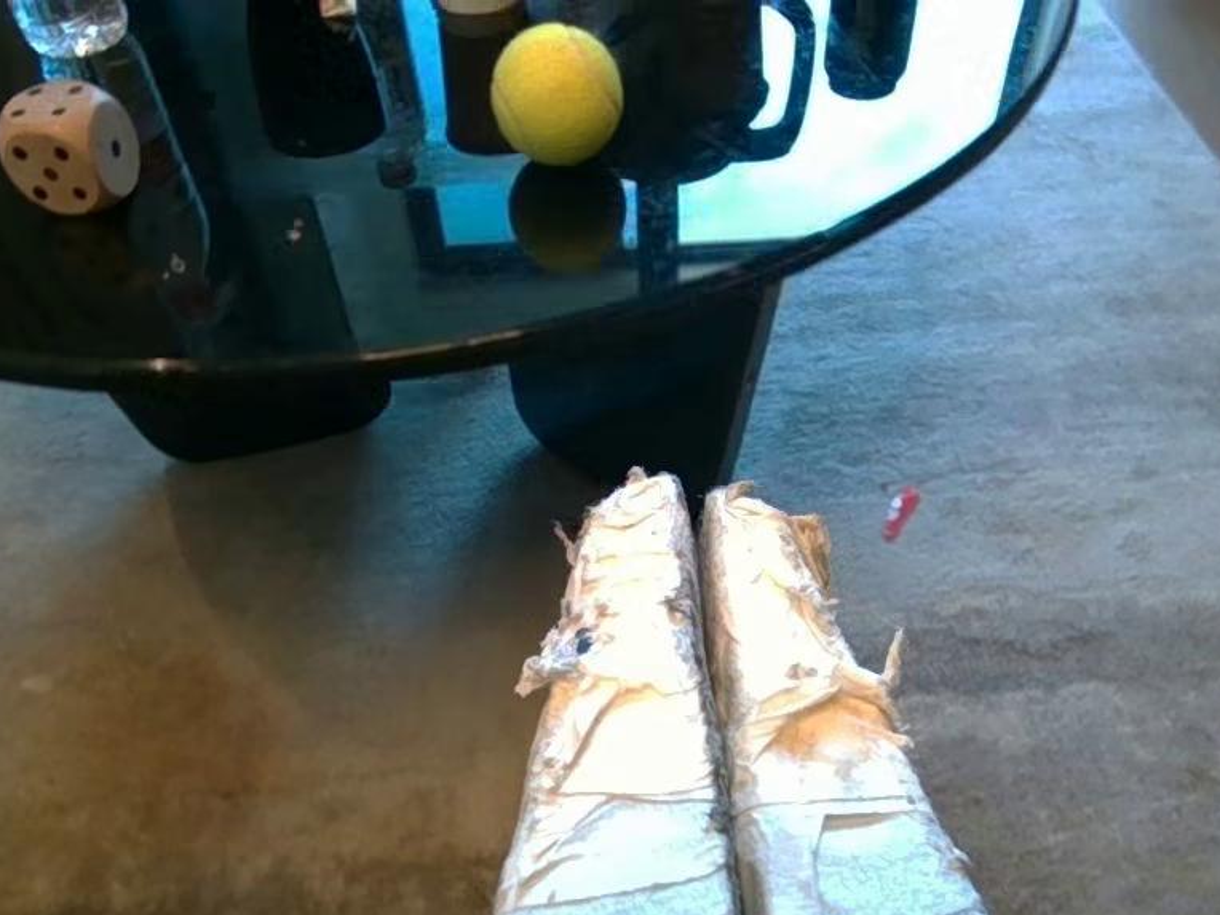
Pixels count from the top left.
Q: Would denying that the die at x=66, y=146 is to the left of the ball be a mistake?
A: Yes
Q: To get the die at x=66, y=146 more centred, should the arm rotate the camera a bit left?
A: Yes
